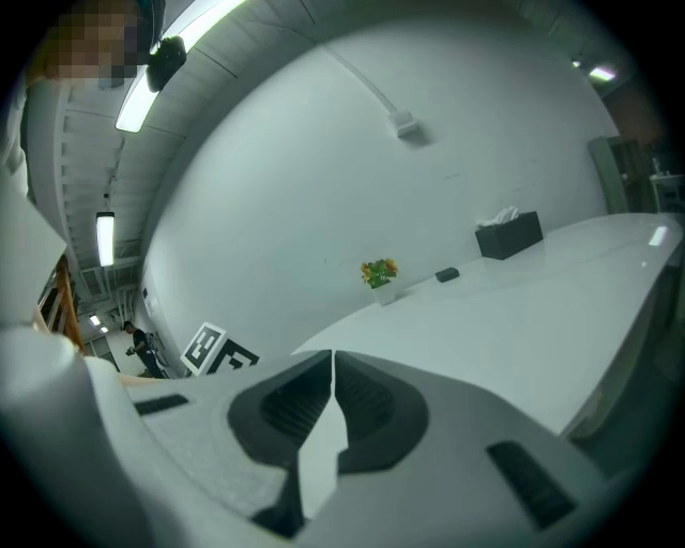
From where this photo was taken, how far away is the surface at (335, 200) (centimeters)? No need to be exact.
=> About 60 centimeters
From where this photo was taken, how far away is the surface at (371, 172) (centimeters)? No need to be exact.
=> About 54 centimeters
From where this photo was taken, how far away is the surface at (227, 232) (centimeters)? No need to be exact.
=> About 81 centimeters
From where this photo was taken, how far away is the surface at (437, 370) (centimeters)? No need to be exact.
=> About 18 centimeters
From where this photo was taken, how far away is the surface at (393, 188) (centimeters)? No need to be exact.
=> About 53 centimeters
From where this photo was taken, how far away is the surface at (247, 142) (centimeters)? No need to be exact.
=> About 67 centimeters
